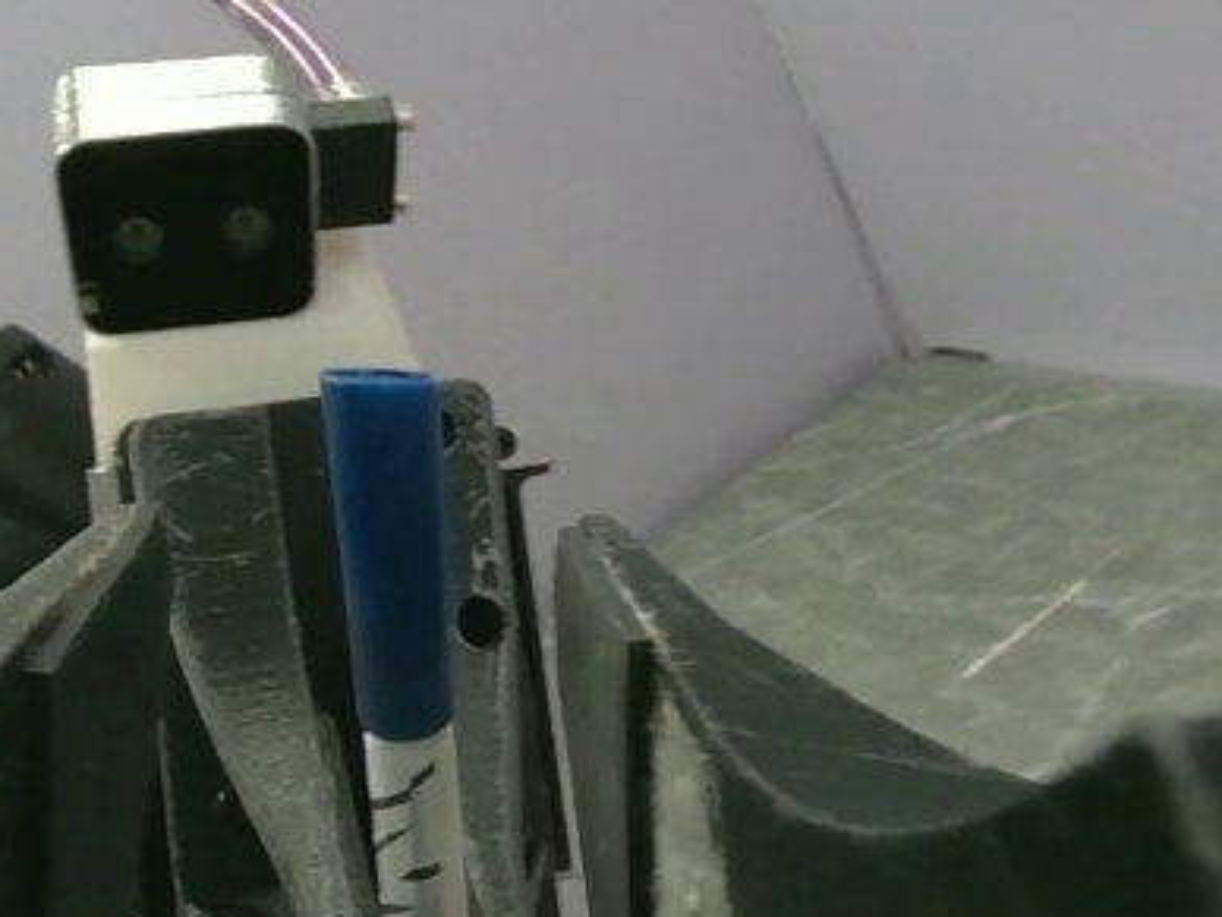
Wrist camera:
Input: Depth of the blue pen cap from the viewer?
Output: about 5.3 in
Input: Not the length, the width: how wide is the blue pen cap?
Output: about 0.4 in
